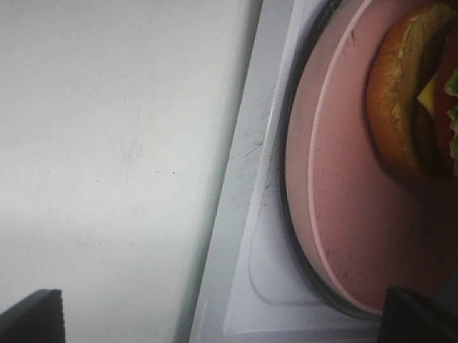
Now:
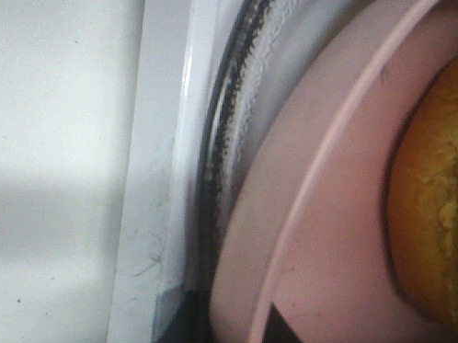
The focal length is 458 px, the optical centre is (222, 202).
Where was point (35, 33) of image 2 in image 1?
[199, 27]
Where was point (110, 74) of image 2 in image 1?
[230, 54]
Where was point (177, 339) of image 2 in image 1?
on the gripper
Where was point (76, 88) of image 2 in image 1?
[214, 59]
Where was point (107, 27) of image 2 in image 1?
[232, 28]
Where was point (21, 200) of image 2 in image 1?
[181, 116]
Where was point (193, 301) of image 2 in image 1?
on the gripper
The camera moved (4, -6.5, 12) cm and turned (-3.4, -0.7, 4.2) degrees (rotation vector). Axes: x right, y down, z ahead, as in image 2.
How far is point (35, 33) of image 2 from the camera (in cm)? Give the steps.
In image 1: (199, 27)
Lens distortion: small
Corrected for the turn = (199, 27) rotated by (3.4, 0.7, -4.2) degrees = (190, -3)
Parallax in x = 190 − 35 = 155 px
Pixels from centre = 190 − 222 = -32 px
Depth = (focal length × move right − pixels from centre × move ahead) / parallax = (458 × 4 − (-32) × 12) / 155 = (1832 − (-384)) / 155 = 2216 / 155 = 14.3 cm
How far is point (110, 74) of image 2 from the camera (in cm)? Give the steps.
In image 1: (230, 54)
Lens distortion: small
Corrected for the turn = (230, 54) rotated by (3.4, 0.7, -4.2) degrees = (224, 23)
Parallax in x = 224 − 110 = 114 px
Pixels from centre = 224 − 222 = 2 px
Depth = (focal length × move right − pixels from centre × move ahead) / parallax = (458 × 4 − 2 × 12) / 114 = (1832 − 24) / 114 = 1808 / 114 = 15.9 cm
